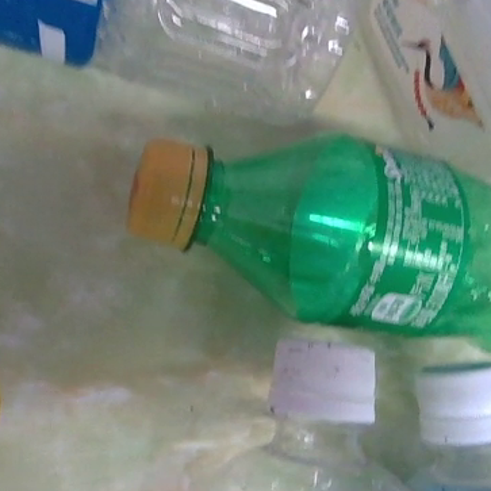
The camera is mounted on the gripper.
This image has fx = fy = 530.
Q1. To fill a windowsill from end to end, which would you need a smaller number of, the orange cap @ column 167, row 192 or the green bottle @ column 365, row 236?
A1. the green bottle

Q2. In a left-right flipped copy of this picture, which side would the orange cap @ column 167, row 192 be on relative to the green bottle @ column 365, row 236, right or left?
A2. right

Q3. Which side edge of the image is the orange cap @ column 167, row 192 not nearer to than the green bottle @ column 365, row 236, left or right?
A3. right

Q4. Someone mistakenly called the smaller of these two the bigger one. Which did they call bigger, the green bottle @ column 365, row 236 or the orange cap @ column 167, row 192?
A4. the orange cap

